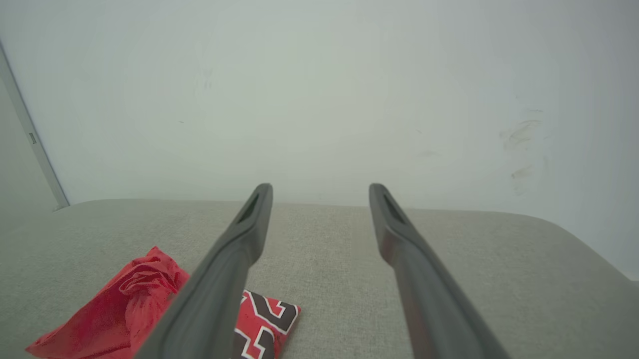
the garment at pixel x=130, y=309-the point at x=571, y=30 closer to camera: The garment at pixel x=130, y=309.
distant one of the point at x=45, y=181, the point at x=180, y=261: The point at x=45, y=181.
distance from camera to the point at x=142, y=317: 8.2 inches.
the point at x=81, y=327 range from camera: 8.0 inches.
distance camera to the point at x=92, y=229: 17.8 inches.
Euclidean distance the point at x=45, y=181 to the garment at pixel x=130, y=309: 41.0 inches.
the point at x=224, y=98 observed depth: 24.8 inches.
